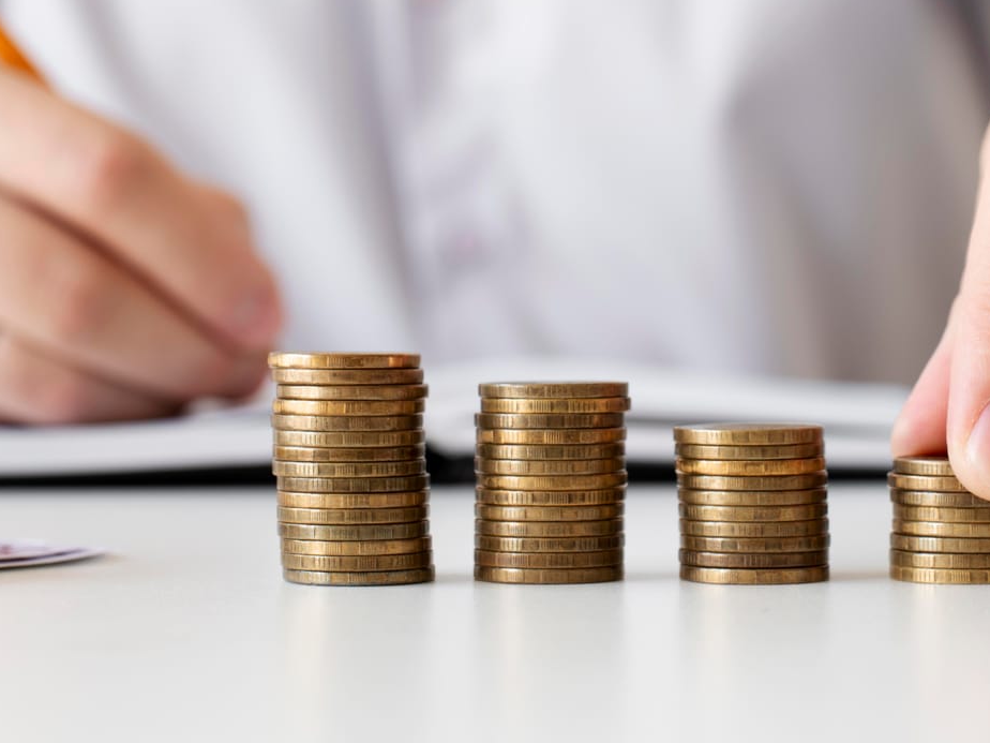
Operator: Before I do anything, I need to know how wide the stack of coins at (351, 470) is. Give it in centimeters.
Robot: approximately 2.2 centimetres
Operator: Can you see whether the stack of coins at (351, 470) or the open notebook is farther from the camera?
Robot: the open notebook
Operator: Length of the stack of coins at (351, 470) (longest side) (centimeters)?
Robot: approximately 3.3 centimetres
